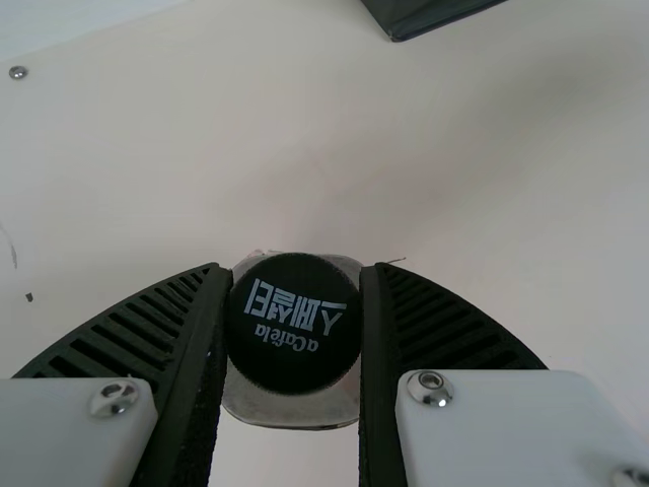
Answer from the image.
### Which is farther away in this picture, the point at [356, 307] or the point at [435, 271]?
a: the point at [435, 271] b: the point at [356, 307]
a: the point at [435, 271]

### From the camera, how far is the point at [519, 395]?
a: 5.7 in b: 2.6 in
b: 2.6 in

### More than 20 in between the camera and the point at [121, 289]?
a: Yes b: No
b: No

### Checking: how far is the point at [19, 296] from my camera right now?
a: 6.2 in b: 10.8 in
b: 10.8 in

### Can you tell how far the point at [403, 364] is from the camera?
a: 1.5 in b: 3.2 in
b: 3.2 in

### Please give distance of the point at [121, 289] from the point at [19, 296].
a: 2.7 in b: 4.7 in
a: 2.7 in

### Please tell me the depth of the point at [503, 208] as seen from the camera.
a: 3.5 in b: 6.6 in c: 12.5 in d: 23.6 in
c: 12.5 in

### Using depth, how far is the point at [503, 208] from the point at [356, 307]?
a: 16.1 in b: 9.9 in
b: 9.9 in

